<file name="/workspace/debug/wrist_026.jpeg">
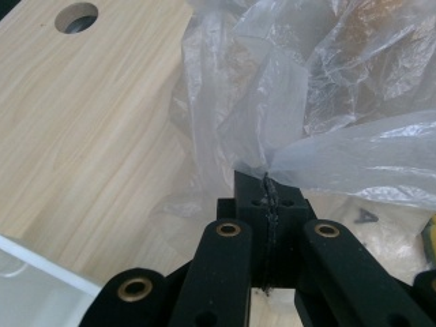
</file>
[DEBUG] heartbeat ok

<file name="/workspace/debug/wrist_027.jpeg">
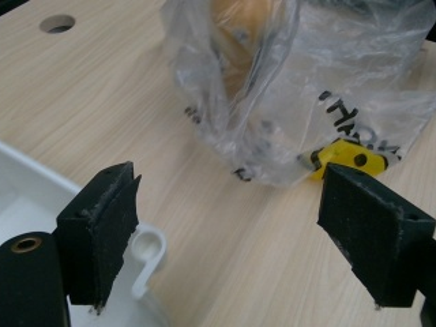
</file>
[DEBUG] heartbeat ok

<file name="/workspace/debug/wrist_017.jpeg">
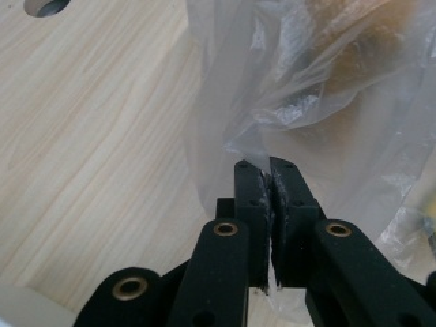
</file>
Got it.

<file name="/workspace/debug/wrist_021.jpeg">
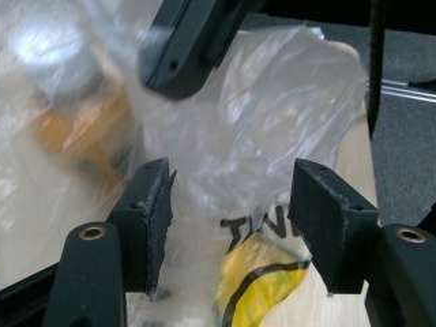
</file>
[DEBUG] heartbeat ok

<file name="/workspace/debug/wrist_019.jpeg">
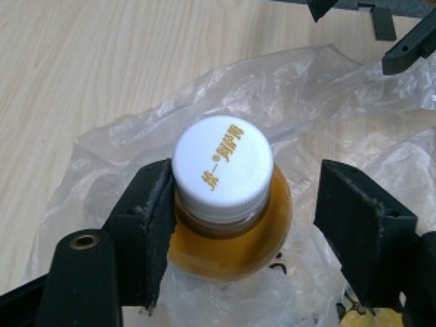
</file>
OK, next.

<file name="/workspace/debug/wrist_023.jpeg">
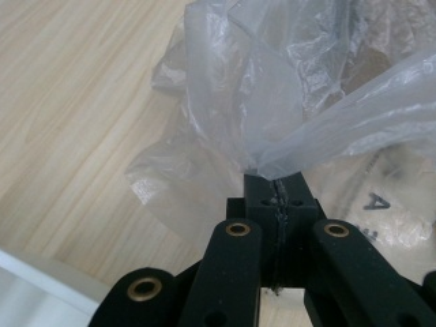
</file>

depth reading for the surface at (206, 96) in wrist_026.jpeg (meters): 0.141
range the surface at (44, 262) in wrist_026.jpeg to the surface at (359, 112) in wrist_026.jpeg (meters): 0.168
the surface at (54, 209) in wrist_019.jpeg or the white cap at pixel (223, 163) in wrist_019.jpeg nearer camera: white cap at pixel (223, 163) in wrist_019.jpeg
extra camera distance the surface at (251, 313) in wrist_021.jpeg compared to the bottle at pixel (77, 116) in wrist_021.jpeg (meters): 0.053
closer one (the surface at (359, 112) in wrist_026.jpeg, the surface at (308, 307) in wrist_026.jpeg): surface at (308, 307) in wrist_026.jpeg
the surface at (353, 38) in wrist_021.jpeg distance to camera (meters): 1.466
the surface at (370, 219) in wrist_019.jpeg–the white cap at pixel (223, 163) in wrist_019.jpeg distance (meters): 0.037
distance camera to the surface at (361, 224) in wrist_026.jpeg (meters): 0.206
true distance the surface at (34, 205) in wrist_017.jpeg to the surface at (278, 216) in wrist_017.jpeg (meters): 0.207
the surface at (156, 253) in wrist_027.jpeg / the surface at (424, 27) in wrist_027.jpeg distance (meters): 0.340
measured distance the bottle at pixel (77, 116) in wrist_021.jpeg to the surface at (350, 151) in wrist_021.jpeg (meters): 0.261
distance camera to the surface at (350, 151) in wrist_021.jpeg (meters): 0.305
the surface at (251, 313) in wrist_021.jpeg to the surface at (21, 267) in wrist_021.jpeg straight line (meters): 0.186
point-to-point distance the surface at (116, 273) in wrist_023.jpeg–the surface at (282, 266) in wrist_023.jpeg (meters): 0.140
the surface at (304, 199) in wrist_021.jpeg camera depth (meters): 0.096
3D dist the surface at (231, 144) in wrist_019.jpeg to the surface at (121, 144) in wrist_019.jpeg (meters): 0.182
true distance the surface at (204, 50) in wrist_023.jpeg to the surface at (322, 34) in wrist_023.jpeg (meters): 0.067
